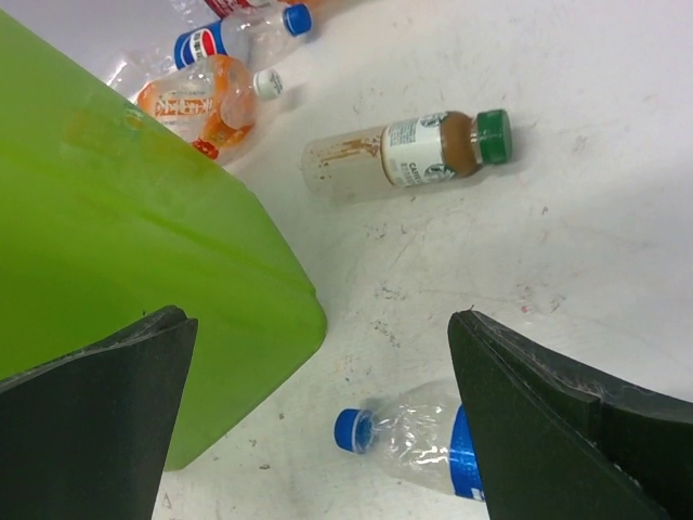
Give me the longest visible dimension of the bottle at column 432, row 148.

Approximately 170 mm

What's the minimum gripper opening that fits around the bottle at column 432, row 148?

Approximately 50 mm

Range to the blue label at column 199, row 43?

Approximately 541 mm

